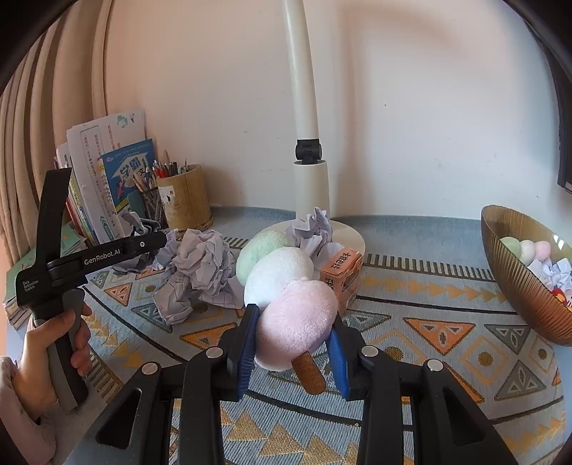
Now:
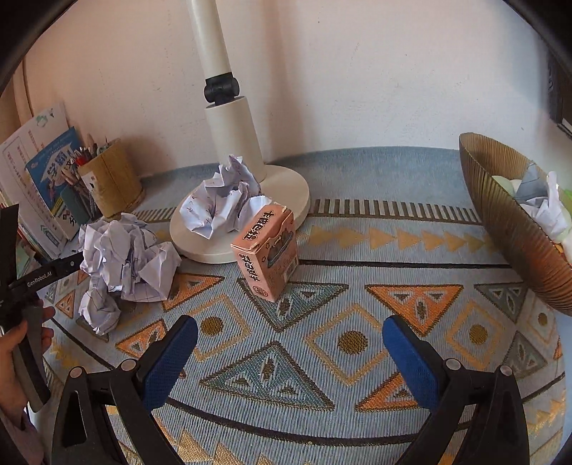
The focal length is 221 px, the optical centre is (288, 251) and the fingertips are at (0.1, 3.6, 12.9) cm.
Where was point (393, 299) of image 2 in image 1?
[423, 328]
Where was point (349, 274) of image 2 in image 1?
[392, 309]
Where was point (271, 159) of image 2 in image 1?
[333, 216]
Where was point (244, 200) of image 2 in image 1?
[323, 244]
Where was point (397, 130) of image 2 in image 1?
[435, 202]
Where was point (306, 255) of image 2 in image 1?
[361, 292]
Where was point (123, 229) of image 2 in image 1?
[221, 242]
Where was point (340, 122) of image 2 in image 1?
[393, 192]
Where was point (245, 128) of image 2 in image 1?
[322, 187]
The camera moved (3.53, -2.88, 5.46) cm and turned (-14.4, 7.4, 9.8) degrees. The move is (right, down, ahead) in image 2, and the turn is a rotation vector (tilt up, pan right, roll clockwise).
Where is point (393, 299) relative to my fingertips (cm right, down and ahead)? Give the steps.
In image 1: (423, 328)
Lens distortion: too large to triangulate
Depth by eye ≈ 14.6 cm
Right of the camera ≈ 7.7 cm
Down from the camera ≈ 3.5 cm
Offset = (right, down, depth) - fingertips = (7.7, 3.5, 14.6) - (0.1, 3.6, 12.9) = (7.6, -0.1, 1.7) cm
Would the fingertips close on that exact spot? no
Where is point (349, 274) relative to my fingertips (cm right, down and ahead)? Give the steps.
In image 1: (392, 309)
Lens distortion: too large to triangulate
Depth by eye ≈ 16.7 cm
Right of the camera = (x - centre x) × depth / focal length = (349 - 288) × 16.7 / 221 = 4.6 cm
Down from the camera = (y - centre y) × depth / focal length = (274 - 251) × 16.7 / 221 = 1.7 cm
Offset = (right, down, depth) - fingertips = (4.6, 1.7, 16.7) - (0.1, 3.6, 12.9) = (4.5, -1.9, 3.8) cm
Would the fingertips close on that exact spot? no
